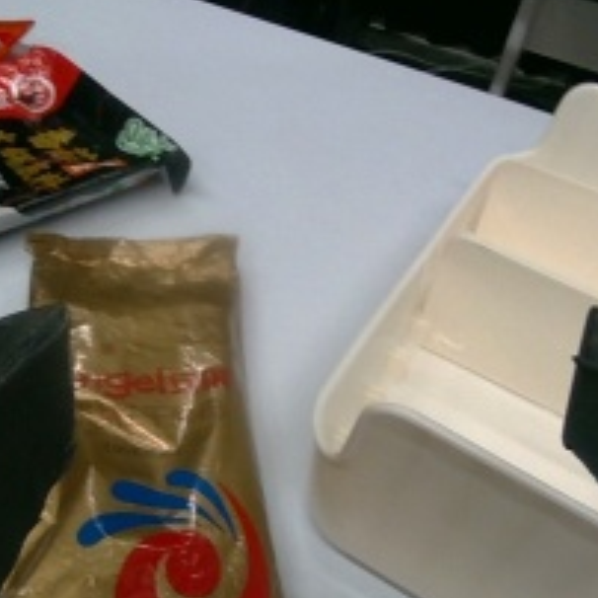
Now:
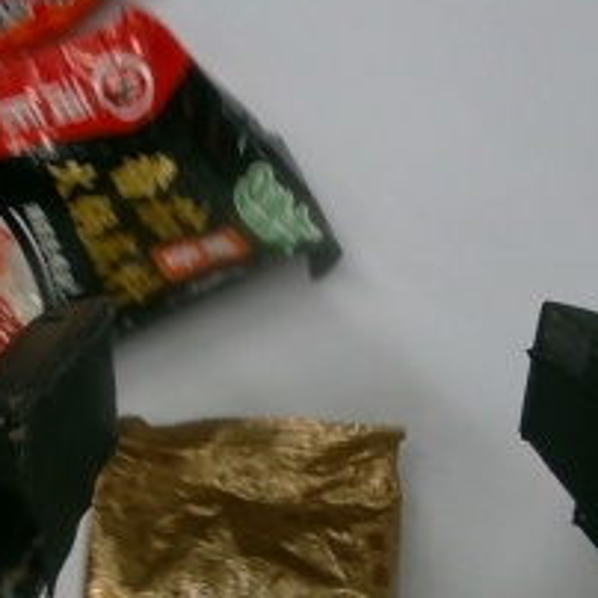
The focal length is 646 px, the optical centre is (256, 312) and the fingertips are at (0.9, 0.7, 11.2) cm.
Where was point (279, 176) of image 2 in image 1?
[146, 123]
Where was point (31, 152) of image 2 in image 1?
out of view
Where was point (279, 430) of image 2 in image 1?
[155, 247]
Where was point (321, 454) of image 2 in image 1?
[183, 258]
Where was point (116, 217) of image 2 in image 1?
[33, 157]
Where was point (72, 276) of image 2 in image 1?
[4, 181]
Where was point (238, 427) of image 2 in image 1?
[127, 246]
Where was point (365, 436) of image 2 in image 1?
[212, 244]
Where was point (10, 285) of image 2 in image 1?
out of view
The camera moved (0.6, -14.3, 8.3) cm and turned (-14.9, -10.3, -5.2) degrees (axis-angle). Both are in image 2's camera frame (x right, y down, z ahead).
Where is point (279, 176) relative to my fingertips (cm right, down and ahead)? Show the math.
Match in image 1: (146, 123)
Lens distortion: small
With the camera's turn undone = (146, 123) rotated by (14.9, 10.3, 5.2) degrees = (285, -81)
Disparity in y = -81 − 176 = -257 px
Pixels from centre = -81 − 312 = -393 px
Depth = (focal length × move down − pixels from centre × move ahead) ÷ disparity = (646 × (-14.3) − (-393) × 8.3) ÷ (-257) = (-9237.8 − (-3261.9)) ÷ (-257) = -5975.9 ÷ (-257) = 23.3 cm
Right of the camera = (x − centre x) × depth ÷ focal length = (279 − 256) × 23.3 ÷ 646 = 0.8 cm
Down from the camera = (y − centre y) × depth ÷ focal length = (176 − 312) × 23.3 ÷ 646 = -4.9 cm
Offset = (right, down, depth) − fingertips = (0.8, -4.9, 23.3) − (0.9, 0.7, 11.2) = (-0.1, -5.6, 12.1) cm
Between the fingers? no
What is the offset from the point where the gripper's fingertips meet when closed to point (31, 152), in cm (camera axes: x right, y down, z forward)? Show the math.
Match in image 1: out of view, so can't triangulate
Estimated depth ≈ 25.1 cm
Right of the camera = (x − centre x) × depth ÷ focal length = (31 − 256) × 25.1 ÷ 646 = -8.7 cm
Down from the camera = (y − centre y) × depth ÷ focal length = (152 − 312) × 25.1 ÷ 646 = -6.2 cm
Offset = (right, down, depth) − fingertips = (-8.7, -6.2, 25.1) − (0.9, 0.7, 11.2) = (-9.6, -6.9, 13.9) cm
Between the fingers? no
